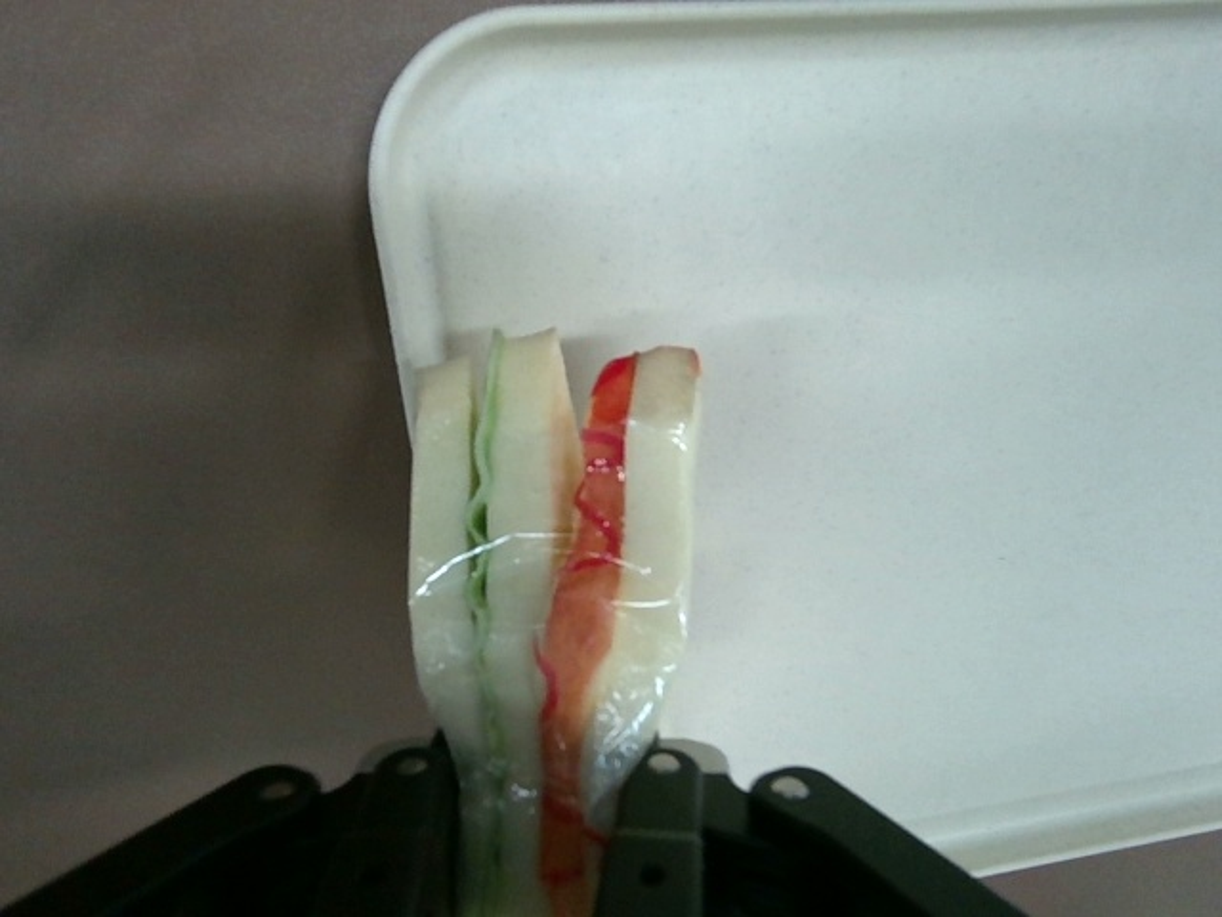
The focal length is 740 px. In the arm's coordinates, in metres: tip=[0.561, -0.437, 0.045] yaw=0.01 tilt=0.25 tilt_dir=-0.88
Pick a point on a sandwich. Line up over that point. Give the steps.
Sandwich: pixel (554, 533)
Going straight down, the gripper lands at: (546, 608)
Offset right in the picture ≈ -0.002 m
Offset up in the picture ≈ 0.055 m
Picture right, in the arm's axes = (cos(yaw), sin(yaw)) = (cos(0.01), sin(0.01)) = (1.000, 0.010)
Picture up, in the arm's axes = (-sin(yaw), cos(yaw)) = (-0.010, 1.000)
Move = offset right * picture right + offset up * picture up = -0.002 * (1.000, 0.010) + 0.055 * (-0.010, 1.000) = (-0.003, 0.055) m
New position = tip + move = (0.561, -0.437) + (-0.003, 0.055) = (0.558, -0.382) m
Length of the move = sqrt((-0.003)^2 + 0.055^2) = 0.055 m
Lined up to begin with (within 0.02 m)? 0.055 >= 0.02, so no
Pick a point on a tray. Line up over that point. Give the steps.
Tray: pixel (915, 287)
Going straight down, the gripper lands at: (546, 608)
Offset right in the picture ≈ 0.095 m
Offset up in the picture ≈ 0.083 m
Picture right, in the arm's axes = (cos(yaw), sin(yaw)) = (cos(0.01), sin(0.01)) = (1.000, 0.010)
Picture up, in the arm's axes = (-sin(yaw), cos(yaw)) = (-0.010, 1.000)
Move = offset right * picture right + offset up * picture up = 0.095 * (1.000, 0.010) + 0.083 * (-0.010, 1.000) = (0.094, 0.084) m
New position = tip + move = (0.561, -0.437) + (0.094, 0.084) = (0.655, -0.353) m
Length of the move = sqrt(0.094^2 + 0.084^2) = 0.126 m
Lined up to begin with (within 0.02 m)? 0.126 >= 0.02, so no
